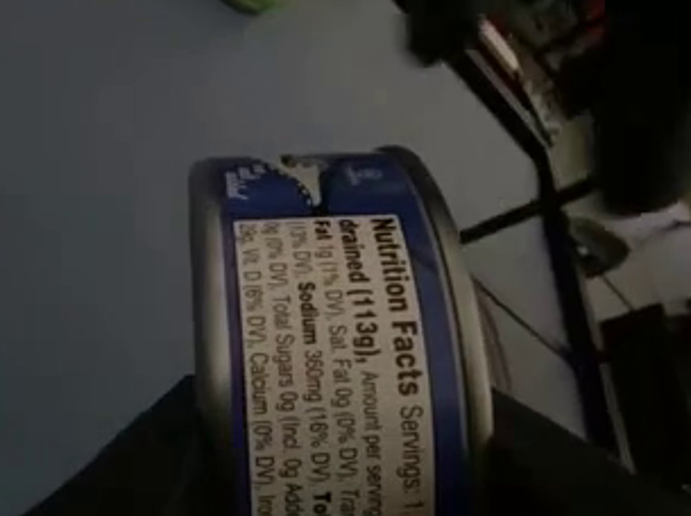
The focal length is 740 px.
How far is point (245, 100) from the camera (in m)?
0.35
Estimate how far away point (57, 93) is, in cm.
25.9
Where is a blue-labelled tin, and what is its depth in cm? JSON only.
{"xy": [361, 433], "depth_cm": 8.4}
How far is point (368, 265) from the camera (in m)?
0.09
